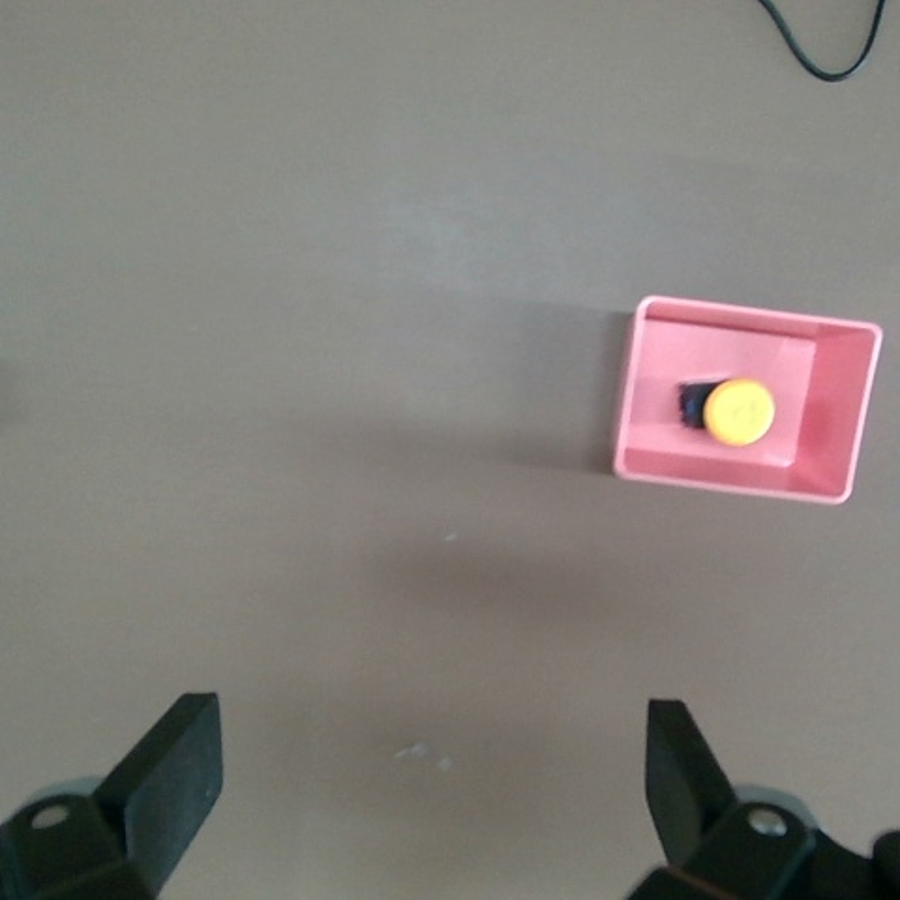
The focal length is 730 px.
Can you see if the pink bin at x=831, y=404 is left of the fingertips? No.
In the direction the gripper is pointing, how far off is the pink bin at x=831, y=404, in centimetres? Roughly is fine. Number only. 31
